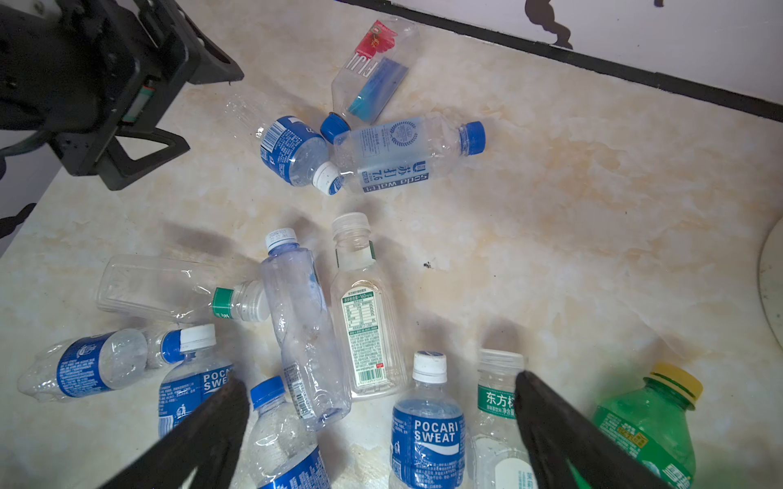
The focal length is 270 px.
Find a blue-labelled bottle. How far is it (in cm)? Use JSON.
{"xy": [398, 153], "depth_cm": 28.1}
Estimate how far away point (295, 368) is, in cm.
24.8
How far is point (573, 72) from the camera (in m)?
0.341
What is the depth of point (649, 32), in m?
0.323
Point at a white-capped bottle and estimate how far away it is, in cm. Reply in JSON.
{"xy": [363, 304], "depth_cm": 24.7}
